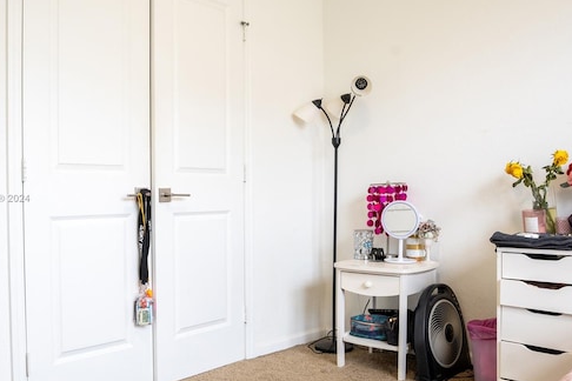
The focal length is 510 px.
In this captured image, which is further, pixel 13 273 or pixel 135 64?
pixel 135 64

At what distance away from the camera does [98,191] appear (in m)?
2.29

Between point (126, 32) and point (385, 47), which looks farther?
point (385, 47)

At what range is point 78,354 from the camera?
7.29ft

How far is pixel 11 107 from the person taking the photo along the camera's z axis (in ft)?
6.65

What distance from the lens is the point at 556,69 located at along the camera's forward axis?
8.40ft

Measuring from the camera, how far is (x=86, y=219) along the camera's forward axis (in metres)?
2.26

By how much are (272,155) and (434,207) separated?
991mm

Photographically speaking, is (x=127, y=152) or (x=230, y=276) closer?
(x=127, y=152)

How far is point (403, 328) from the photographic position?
259 centimetres

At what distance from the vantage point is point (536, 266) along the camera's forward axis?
6.94ft

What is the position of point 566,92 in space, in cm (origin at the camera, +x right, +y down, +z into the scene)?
(133, -47, 253)

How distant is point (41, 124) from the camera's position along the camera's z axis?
83.5 inches

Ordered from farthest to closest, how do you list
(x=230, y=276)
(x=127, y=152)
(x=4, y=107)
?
(x=230, y=276), (x=127, y=152), (x=4, y=107)

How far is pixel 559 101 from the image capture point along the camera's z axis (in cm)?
255

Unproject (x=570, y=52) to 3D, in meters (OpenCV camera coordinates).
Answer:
(1.34, -0.66, 2.52)

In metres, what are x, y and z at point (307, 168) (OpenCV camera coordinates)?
(0.14, -0.14, 3.34)

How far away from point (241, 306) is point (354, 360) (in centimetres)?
71

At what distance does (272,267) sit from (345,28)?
1.61 metres

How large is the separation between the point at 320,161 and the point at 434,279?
1.05 meters

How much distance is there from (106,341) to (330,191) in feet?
5.67

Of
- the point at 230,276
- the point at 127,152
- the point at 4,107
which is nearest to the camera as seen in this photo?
the point at 4,107

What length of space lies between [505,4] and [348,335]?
192 cm
